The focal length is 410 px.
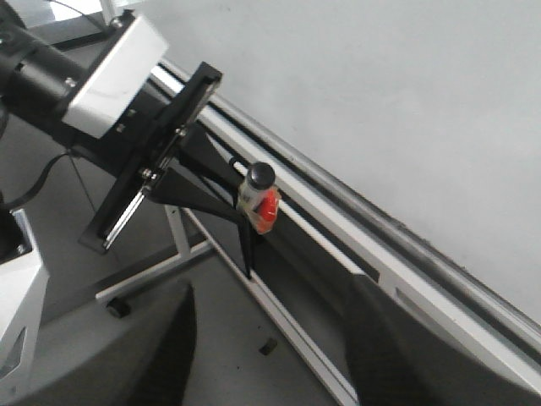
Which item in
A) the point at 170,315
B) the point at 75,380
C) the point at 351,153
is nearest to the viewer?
the point at 75,380

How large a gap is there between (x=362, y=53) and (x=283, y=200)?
0.27m

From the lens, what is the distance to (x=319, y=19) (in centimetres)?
33.0

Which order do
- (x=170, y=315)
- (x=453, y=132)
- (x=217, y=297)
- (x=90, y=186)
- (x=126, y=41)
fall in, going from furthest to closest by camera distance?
1. (x=217, y=297)
2. (x=90, y=186)
3. (x=453, y=132)
4. (x=126, y=41)
5. (x=170, y=315)

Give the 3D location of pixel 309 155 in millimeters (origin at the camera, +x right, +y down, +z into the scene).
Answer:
(37, -40, 428)

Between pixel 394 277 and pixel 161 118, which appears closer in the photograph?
pixel 161 118

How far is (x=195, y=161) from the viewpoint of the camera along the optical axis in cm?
28.5

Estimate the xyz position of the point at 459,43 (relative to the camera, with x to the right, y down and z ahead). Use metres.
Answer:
(0.105, -0.086, 0.237)

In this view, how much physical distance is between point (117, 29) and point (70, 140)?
9.7 cm

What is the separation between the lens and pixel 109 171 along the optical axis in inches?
10.93

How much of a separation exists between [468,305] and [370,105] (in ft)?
0.57

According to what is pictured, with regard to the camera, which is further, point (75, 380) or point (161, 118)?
point (161, 118)

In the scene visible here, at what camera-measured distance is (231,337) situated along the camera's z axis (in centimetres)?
126.8

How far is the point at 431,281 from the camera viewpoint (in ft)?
1.18

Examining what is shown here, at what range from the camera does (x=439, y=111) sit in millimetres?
266

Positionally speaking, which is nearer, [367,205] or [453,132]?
[453,132]

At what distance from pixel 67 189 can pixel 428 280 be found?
101.2 cm

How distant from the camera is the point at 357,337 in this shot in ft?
0.34

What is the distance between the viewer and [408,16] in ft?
0.85

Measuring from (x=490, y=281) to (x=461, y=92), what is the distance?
133mm

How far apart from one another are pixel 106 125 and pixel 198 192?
0.09 metres

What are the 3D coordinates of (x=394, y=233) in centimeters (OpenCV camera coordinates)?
(10.2, 3.4, 35.2)

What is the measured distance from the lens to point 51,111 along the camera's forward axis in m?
0.27
